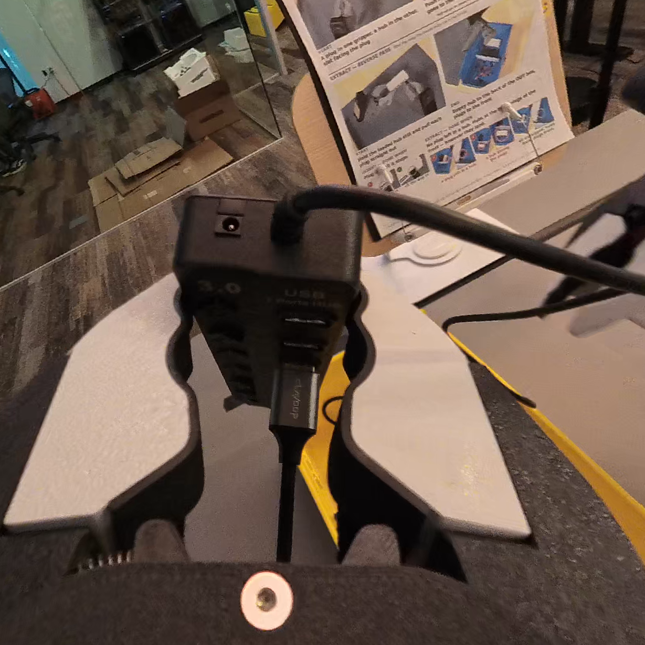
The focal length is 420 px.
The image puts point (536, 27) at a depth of 20.5 in.
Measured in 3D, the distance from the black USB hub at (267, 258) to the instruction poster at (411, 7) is 20.5 in.
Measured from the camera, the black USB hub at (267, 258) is 3.7 in away.
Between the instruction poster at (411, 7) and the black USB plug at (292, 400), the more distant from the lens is the instruction poster.
